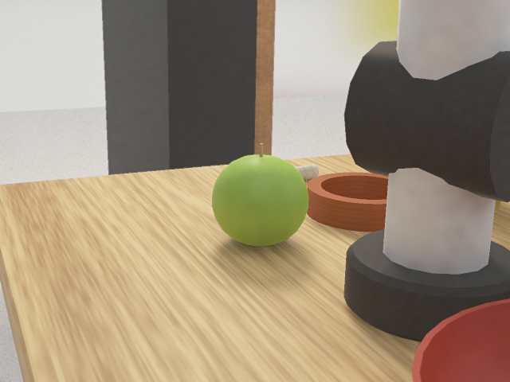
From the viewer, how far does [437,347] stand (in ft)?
0.99

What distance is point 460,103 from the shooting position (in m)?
0.37

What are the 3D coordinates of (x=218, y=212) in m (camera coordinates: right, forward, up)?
(-0.027, 0.525, -0.016)

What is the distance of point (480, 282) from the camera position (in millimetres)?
398

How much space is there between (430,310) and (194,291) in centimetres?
15.3

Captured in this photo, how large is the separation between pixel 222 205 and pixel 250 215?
0.02m

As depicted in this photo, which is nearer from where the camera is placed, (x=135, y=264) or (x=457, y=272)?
(x=457, y=272)

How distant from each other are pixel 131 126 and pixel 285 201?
1306 mm

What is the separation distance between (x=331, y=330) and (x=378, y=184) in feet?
0.87

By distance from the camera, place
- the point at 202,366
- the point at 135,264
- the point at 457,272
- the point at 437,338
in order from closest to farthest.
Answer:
the point at 437,338 → the point at 202,366 → the point at 457,272 → the point at 135,264

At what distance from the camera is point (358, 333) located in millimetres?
411

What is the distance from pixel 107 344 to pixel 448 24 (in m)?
0.25

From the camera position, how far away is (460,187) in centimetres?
39.1

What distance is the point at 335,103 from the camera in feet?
17.11

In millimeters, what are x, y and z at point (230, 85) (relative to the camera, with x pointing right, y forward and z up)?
(-51, 1504, 223)

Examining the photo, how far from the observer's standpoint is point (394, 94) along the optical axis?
39.2 centimetres

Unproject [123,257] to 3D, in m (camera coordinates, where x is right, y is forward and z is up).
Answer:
(-0.095, 0.517, -0.048)

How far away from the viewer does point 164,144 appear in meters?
1.51

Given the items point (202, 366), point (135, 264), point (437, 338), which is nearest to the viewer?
point (437, 338)

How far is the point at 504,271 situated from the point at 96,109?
15.072ft

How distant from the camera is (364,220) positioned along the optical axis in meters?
0.58

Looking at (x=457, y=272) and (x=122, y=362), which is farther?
(x=457, y=272)
